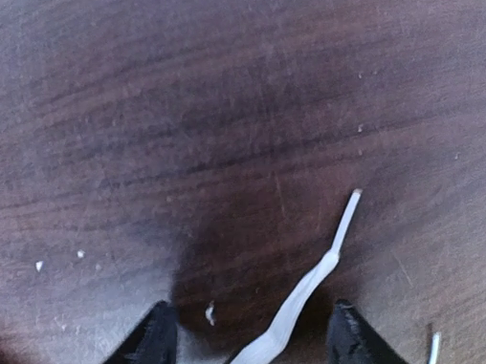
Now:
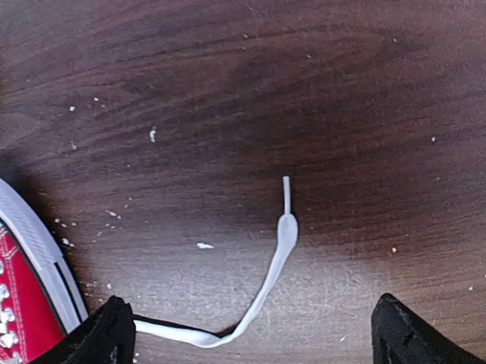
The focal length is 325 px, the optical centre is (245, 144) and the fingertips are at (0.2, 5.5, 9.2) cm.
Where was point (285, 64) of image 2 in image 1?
[431, 173]
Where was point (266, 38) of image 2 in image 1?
[397, 132]
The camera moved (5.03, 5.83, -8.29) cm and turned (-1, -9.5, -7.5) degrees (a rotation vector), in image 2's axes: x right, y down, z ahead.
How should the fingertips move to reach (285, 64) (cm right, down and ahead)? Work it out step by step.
In image 1: (431, 173)
Lens distortion: large, but it has little effect on this depth
With the camera's turn undone = (431, 173) rotated by (1, 9.5, 7.5) degrees = (504, 201)
Shift in x = 504 - 285 = 219 px
Pixels from centre = 504 - 245 = 259 px
Depth = (focal length · move right - pixels from centre · move ahead) / shift = (325 · 5.03 - 259 · (-8.29)) / 219 = (1634.75 - (-2147.11)) / 219 = 3781.86 / 219 = 17.3 cm
Right of the camera ≈ 2.2 cm
Down from the camera ≈ -4.4 cm
From the fingertips = (right, down, depth) - fingertips = (2.2, -4.4, 17.3) - (0.2, 5.5, 9.2) = (2.0, -9.9, 8.1) cm
Would closing now pinch that exact spot? no
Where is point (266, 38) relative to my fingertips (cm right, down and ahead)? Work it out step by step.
In image 1: (397, 132)
Lens distortion: large, but it has little effect on this depth
With the camera's turn undone = (397, 132) rotated by (1, 9.5, 7.5) degrees = (470, 151)
Shift in x = 470 - 266 = 204 px
Pixels from centre = 470 - 245 = 225 px
Depth = (focal length · move right - pixels from centre · move ahead) / shift = (325 · 5.03 - 225 · (-8.29)) / 204 = (1634.75 - (-1865.25)) / 204 = 3500 / 204 = 17.2 cm
Right of the camera ≈ 1.1 cm
Down from the camera ≈ -5.8 cm
From the fingertips = (right, down, depth) - fingertips = (1.1, -5.8, 17.2) - (0.2, 5.5, 9.2) = (0.9, -11.3, 8.0) cm
Would closing now pinch that exact spot? no
